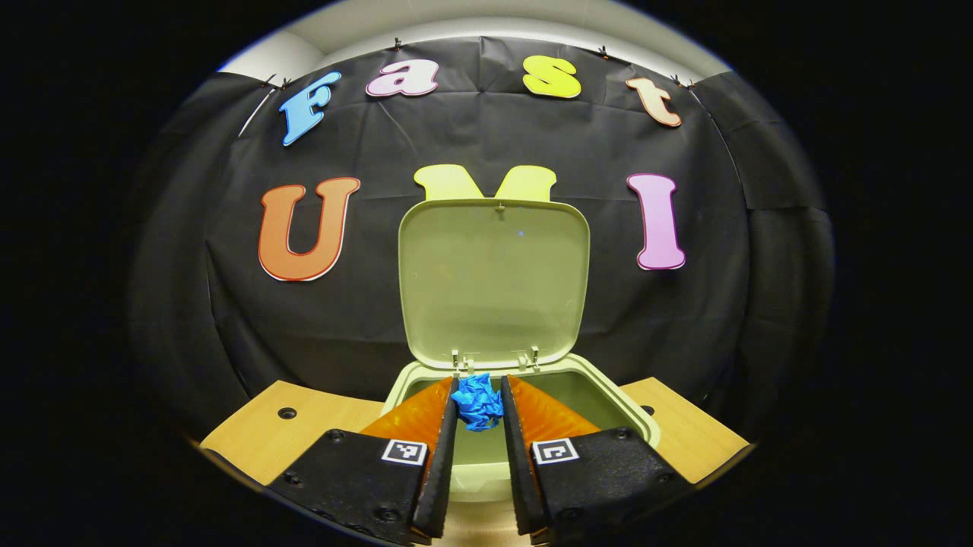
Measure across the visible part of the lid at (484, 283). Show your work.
Physical size ≈ 18.2 cm
Opposite edges: (400, 283), (586, 283)
Size in pixels = 586 - 400 = 186 px
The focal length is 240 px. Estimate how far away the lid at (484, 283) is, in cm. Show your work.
Depth = focal length * physical size / size in pixels = 240 * 18.2 / 186 = 23.5 cm
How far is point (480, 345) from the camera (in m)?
0.236
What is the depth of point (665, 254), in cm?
51.0
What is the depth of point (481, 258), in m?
0.217
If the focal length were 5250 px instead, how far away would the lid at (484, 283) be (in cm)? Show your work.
Depth = focal length * physical size / size in pixels = 5250 * 18.2 / 186 = 513.7 cm
